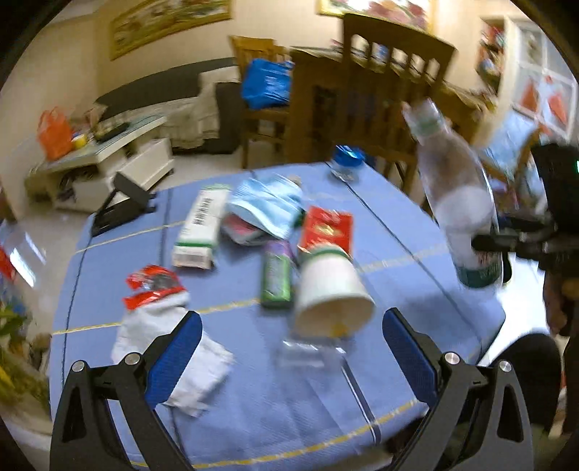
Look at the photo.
Q1. Which lies at the greater depth: the blue face mask at pixel <268, 203> or the tipped white paper cup at pixel <333, 290>?
A1. blue face mask

Q2. Please determine how far apart the blue face mask at pixel <268, 203> and the red wrapper at pixel <152, 286> are. (in centimeters) Digits only.
A2. 16.7

Q3. Farther one, the crumpled white tissue at pixel <202, 368> or the red wrapper at pixel <152, 286>?
A3. red wrapper

Q4. Of the two, the red pack at pixel <328, 226> and the green pack at pixel <277, 275>, which is closest to the camera?
A4. green pack

Q5. Looking at this photo, what's the depth of the blue tablecloth at pixel <253, 406> in centimeters? Digits only.
A5. 15.0

Q6. With the gripper opened to 2.2 cm, will the green pack at pixel <277, 275> fit between the fingers?
A6. No.

